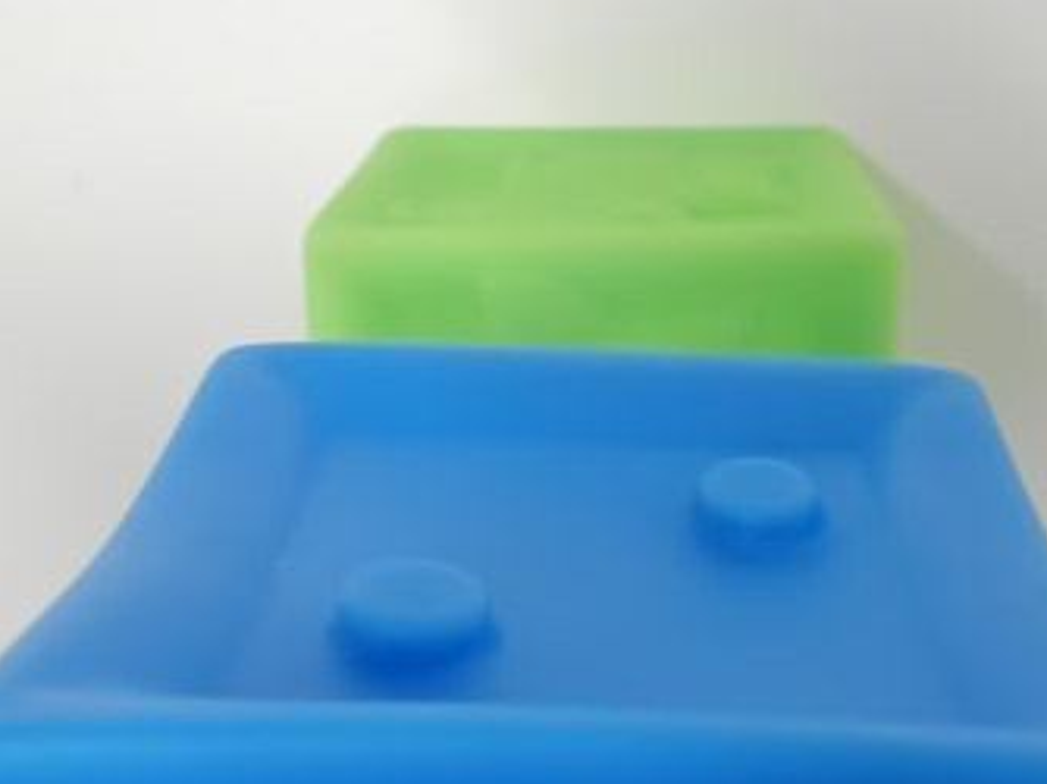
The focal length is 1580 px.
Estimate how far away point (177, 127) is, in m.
0.186
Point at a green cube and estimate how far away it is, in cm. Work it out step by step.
Location: (647, 239)
Edge pixels: (312, 229), (898, 244)
Apparent size = √((898 - 312)² + (244 - 229)²) = 586 px
Real size ≈ 5.1 cm
Distance = focal length · real size / apparent size = 1580 · 5.1 / 586 = 13.8 cm
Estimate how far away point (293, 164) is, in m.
0.187
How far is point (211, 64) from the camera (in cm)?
18.4
